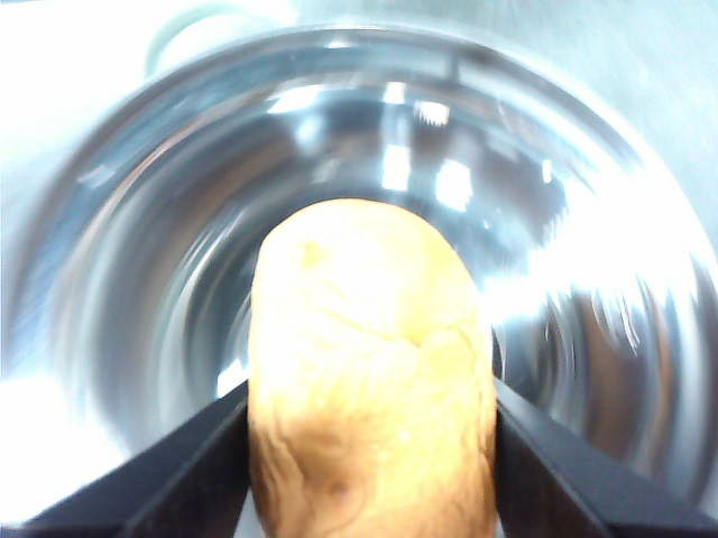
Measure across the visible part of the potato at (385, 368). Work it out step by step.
True size: about 4.9 cm
Opposite edges: (250, 368), (490, 368)
Apparent size = 490 - 250 = 240 px
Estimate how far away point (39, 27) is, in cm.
35.5
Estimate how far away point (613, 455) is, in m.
0.176
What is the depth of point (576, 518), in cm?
7.5
